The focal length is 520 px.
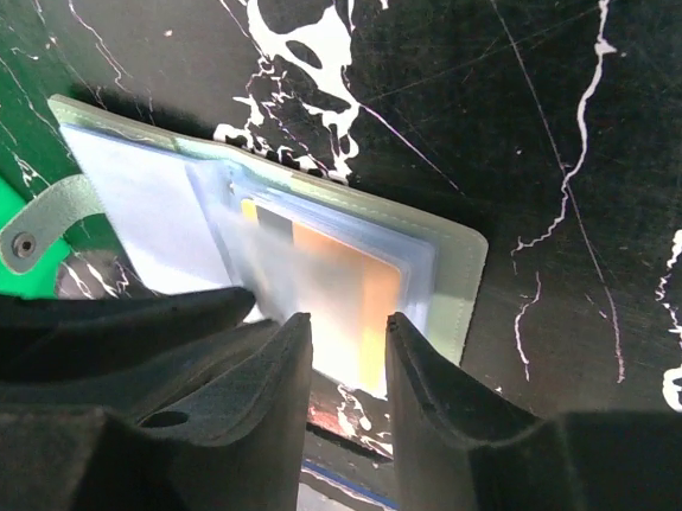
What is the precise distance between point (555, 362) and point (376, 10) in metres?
0.115

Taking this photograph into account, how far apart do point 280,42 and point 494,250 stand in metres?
0.076

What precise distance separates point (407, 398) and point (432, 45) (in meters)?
0.070

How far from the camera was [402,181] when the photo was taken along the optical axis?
0.135 m

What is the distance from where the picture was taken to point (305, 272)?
0.178 metres

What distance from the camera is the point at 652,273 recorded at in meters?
0.117

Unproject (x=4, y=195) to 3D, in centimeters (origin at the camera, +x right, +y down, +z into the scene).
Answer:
(-17.7, -3.2, 27.2)

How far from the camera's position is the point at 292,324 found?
0.133 meters

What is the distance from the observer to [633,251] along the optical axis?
0.378 feet

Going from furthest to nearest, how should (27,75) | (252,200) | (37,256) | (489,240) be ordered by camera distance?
(37,256) > (27,75) > (252,200) > (489,240)

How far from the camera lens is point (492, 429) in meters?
0.069

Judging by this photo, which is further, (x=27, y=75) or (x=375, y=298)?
(x=27, y=75)

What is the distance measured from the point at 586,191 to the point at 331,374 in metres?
0.140

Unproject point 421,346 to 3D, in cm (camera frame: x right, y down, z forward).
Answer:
(1.8, 2.0, 11.2)

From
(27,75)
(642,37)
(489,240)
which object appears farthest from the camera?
(27,75)

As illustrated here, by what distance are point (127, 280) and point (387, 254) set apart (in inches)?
7.76

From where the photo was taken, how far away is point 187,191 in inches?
7.01

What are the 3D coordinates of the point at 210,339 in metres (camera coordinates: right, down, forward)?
(-0.044, 0.029, 0.176)

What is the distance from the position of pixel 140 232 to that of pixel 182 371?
0.265ft

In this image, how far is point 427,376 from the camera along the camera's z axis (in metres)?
0.094

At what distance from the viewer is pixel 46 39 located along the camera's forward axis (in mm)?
167

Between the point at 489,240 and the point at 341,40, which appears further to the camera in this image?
the point at 489,240

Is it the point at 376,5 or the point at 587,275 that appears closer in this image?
the point at 376,5
